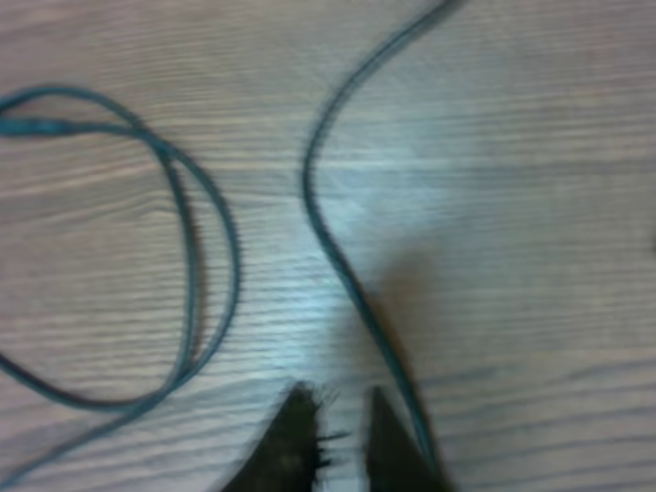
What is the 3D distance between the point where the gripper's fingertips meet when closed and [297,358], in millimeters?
112

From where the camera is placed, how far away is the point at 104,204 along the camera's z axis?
0.218 metres

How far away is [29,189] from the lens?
0.734 ft

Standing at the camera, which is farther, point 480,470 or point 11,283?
point 11,283

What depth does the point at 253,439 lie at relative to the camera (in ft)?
0.678

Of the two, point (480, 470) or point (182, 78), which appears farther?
point (182, 78)

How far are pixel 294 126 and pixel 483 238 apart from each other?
0.326 ft

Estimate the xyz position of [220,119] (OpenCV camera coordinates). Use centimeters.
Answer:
(-5.0, -6.0, 21.1)

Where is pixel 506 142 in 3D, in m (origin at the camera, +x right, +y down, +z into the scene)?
(0.079, -0.046, 0.192)

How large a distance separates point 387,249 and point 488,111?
0.250 ft

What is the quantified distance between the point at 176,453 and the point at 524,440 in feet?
0.522

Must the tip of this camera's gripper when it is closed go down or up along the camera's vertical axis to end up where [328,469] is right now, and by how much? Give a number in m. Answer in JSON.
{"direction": "down", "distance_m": 0.067}

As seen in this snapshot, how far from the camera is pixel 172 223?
8.40 inches

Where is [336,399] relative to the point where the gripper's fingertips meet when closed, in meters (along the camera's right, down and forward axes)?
(0.000, 0.035, 0.107)

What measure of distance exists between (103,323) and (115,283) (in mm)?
20

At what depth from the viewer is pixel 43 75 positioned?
223 millimetres

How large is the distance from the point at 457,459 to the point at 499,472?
1.9 cm

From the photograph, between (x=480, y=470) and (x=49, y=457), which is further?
(x=49, y=457)

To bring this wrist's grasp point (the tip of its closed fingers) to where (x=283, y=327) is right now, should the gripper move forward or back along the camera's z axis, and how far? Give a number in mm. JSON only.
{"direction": "forward", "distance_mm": 110}

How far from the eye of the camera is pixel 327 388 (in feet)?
0.663

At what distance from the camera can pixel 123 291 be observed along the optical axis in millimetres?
216

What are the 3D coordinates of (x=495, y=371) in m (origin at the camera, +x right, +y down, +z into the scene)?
(0.074, 0.055, 0.192)

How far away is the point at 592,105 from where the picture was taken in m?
0.187

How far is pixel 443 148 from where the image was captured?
0.196m

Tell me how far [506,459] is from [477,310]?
0.067m
